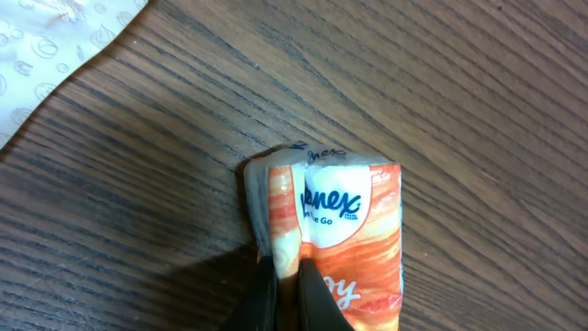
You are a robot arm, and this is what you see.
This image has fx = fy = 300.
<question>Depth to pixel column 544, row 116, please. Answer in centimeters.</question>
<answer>15.9</answer>
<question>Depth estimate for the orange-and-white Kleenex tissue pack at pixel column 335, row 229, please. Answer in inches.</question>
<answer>3.6</answer>
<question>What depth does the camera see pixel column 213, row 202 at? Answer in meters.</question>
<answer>0.101</answer>
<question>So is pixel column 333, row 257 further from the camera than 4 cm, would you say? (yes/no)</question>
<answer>Yes</answer>
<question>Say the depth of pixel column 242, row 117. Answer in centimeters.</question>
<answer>10.4</answer>
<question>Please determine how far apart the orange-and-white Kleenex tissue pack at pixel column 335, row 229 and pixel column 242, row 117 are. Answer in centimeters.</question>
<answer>4.9</answer>
